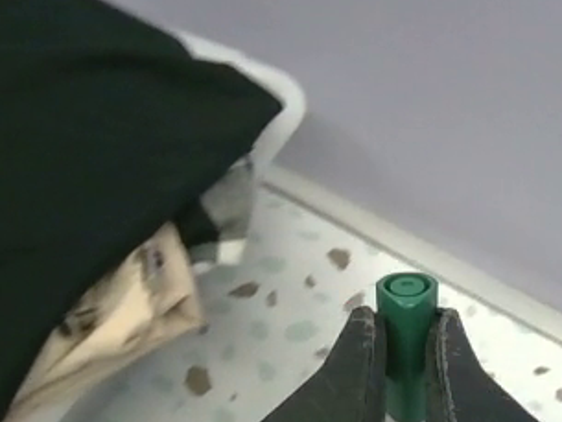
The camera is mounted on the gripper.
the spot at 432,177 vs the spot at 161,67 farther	the spot at 432,177
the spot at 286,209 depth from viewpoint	54.6 cm
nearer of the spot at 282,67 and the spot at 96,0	the spot at 96,0
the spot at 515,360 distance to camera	44.7 cm
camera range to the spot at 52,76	39.5 cm
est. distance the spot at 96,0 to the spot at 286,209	18.9 cm
